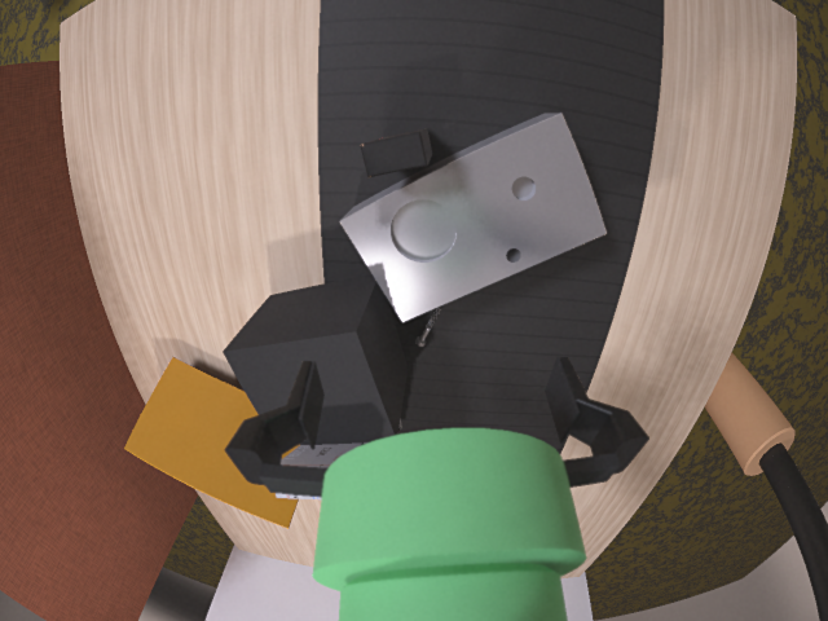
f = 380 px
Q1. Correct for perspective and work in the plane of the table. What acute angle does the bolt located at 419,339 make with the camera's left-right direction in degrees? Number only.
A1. 66

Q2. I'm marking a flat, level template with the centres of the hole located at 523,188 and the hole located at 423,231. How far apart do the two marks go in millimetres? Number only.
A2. 59

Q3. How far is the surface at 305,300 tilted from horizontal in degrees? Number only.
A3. 90

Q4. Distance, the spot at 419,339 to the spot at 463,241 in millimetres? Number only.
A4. 94

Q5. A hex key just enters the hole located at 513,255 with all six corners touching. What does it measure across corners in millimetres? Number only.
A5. 8

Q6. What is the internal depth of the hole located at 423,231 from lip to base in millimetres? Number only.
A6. 4

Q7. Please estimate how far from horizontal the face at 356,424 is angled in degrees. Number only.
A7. 0

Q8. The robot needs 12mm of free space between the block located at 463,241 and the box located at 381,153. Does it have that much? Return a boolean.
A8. false

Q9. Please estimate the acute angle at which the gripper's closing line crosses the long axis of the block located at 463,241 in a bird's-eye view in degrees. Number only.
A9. 28

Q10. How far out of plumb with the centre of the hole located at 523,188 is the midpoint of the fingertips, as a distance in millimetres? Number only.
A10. 75

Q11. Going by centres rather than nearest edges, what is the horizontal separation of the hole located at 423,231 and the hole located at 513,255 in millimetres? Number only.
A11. 51

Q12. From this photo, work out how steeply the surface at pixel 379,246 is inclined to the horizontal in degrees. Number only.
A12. 0

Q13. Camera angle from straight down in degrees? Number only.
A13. 29

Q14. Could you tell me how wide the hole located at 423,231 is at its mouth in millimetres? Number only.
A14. 36

